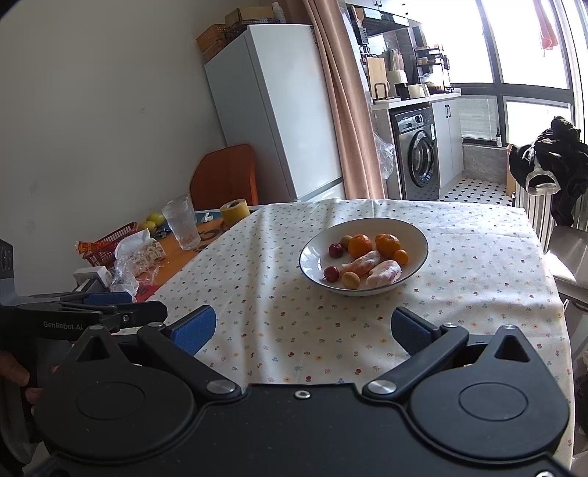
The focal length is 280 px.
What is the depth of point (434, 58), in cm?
207.6
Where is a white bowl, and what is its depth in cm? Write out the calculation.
Position in the image: (315, 259)
Opposite edges: (301, 270), (427, 244)
Apparent size = sqrt((427 - 301)**2 + (270 - 244)**2) = 129 px
True size ~ 20.1 cm
Distance from the camera = focal length * true size / apparent size = 280 * 20.1 / 129 = 43.6 cm
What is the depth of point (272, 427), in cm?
4.4
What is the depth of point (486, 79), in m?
1.879
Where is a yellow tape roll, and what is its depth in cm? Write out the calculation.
Position in the image: (233, 211)
Opposite edges: (223, 218), (247, 204)
Apparent size = sqrt((247 - 223)**2 + (218 - 204)**2) = 28 px
True size ~ 8.1 cm
Distance from the camera = focal length * true size / apparent size = 280 * 8.1 / 28 = 81.0 cm
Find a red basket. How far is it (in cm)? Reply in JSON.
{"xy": [103, 257], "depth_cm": 69.5}
